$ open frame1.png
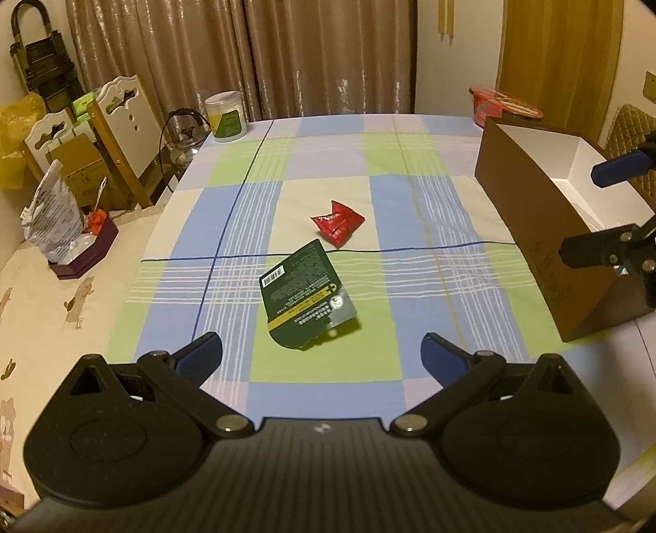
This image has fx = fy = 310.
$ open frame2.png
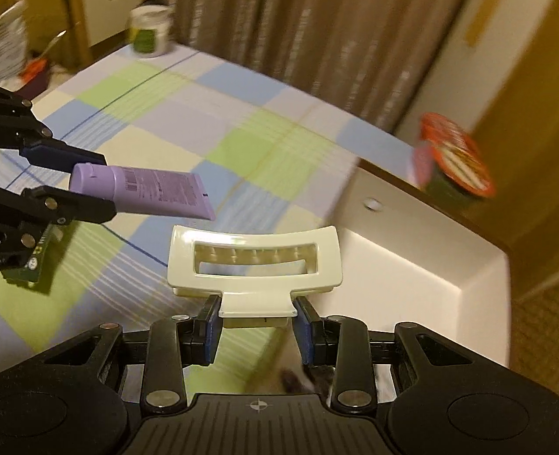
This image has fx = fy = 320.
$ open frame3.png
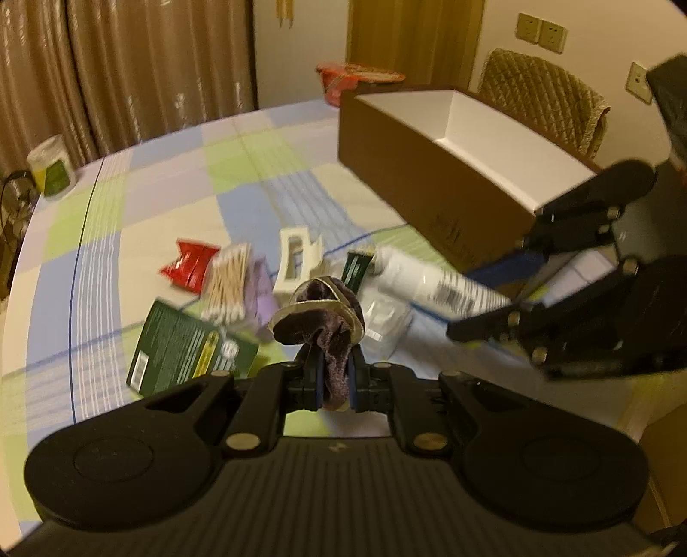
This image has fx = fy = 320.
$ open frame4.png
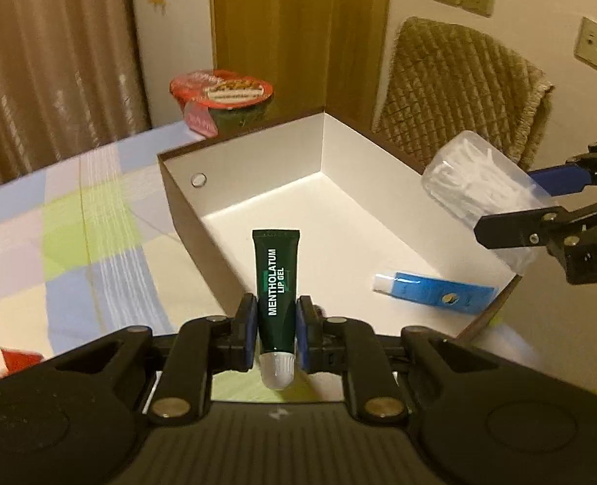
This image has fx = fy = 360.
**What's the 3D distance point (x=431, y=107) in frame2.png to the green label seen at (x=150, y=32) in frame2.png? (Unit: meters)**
0.945 m

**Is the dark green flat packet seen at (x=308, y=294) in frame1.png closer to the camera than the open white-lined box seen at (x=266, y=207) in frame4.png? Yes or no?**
yes

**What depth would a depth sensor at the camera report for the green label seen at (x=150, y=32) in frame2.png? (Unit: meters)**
0.537 m

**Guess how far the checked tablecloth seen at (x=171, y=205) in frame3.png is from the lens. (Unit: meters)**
0.393 m

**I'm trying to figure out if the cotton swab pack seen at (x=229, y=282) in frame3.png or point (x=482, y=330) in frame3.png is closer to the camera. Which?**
point (x=482, y=330) in frame3.png

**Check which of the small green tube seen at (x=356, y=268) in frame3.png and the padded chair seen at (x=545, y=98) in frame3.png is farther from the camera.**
the padded chair

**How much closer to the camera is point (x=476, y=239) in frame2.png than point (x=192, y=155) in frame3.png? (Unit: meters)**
0.123 m

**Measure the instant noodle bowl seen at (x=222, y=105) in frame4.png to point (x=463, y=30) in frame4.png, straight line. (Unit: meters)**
0.556 m

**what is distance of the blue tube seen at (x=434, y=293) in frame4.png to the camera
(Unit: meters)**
0.373 m

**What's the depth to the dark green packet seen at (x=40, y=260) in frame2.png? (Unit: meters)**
0.276 m

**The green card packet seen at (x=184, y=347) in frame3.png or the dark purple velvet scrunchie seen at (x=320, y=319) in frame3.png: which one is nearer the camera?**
the dark purple velvet scrunchie

